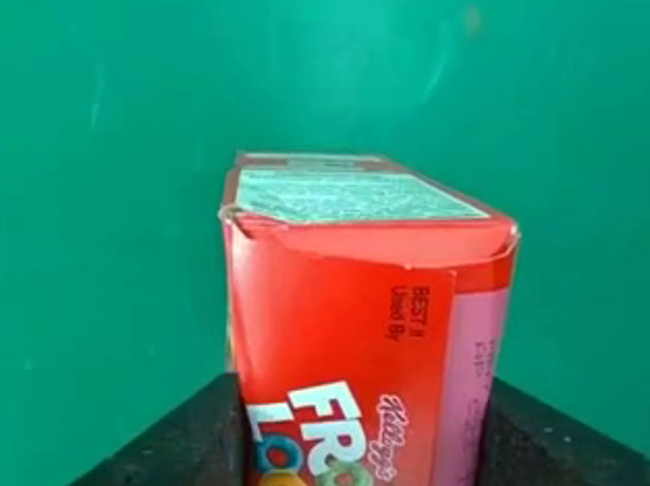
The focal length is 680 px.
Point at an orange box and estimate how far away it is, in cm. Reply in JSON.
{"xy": [370, 258], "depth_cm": 8.6}
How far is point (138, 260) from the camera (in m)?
0.217
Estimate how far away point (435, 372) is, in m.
0.090
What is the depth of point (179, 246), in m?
0.217
